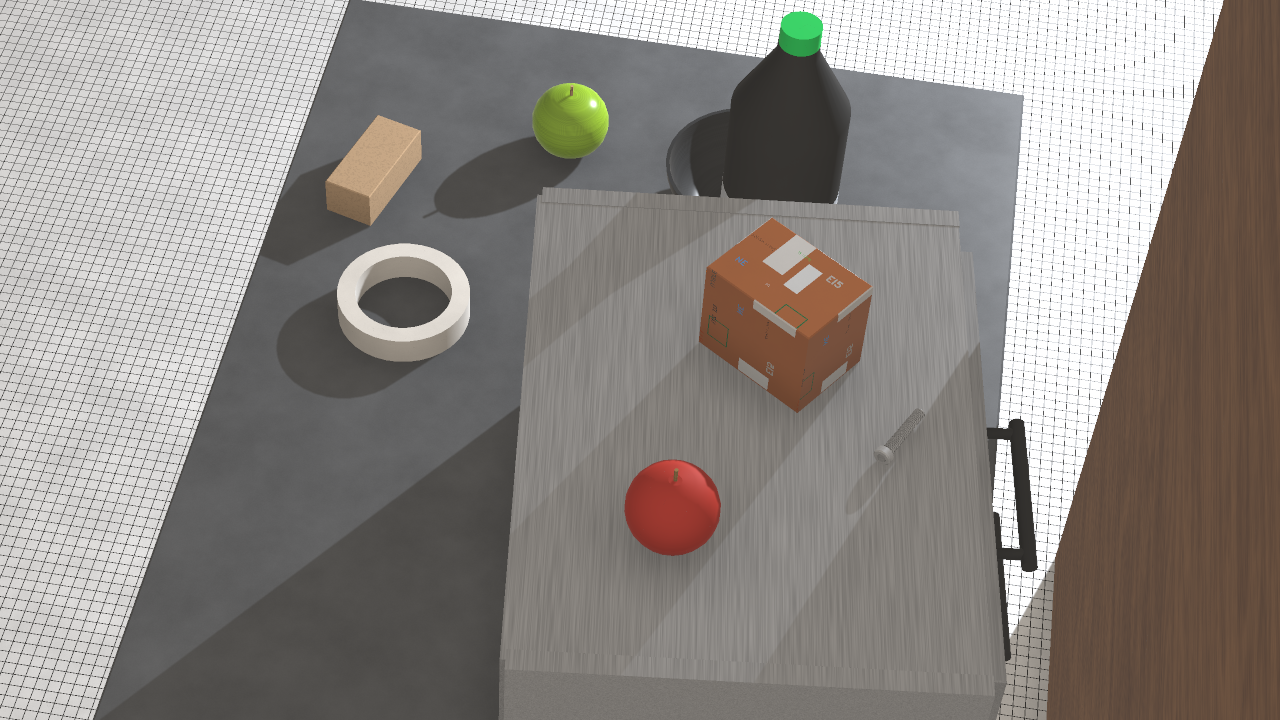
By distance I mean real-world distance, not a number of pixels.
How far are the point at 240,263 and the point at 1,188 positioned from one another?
0.314 meters

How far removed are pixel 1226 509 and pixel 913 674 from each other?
33.4 cm

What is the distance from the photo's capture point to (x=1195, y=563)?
5.861 feet

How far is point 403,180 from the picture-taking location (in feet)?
6.703

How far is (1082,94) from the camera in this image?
3.139 metres

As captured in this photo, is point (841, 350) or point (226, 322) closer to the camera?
point (841, 350)

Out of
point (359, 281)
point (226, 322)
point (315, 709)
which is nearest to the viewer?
point (315, 709)

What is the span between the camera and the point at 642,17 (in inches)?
125.68

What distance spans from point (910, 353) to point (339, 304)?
0.499 metres

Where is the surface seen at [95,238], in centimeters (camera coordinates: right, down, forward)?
(-64.0, -14.3, 288.8)

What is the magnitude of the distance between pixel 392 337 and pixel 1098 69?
60.41 inches

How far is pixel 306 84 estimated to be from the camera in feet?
10.097

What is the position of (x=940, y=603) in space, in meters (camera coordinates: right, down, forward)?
(0.185, 0.150, 1.517)

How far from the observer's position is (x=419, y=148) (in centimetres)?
205.1

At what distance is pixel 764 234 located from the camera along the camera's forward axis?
63.45 inches

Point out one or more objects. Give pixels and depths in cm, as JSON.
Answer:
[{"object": "bolt", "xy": [898, 437], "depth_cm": 158.9}, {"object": "box", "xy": [373, 170], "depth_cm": 200.5}]

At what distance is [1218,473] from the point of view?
5.737ft

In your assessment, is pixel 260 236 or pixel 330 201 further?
pixel 260 236
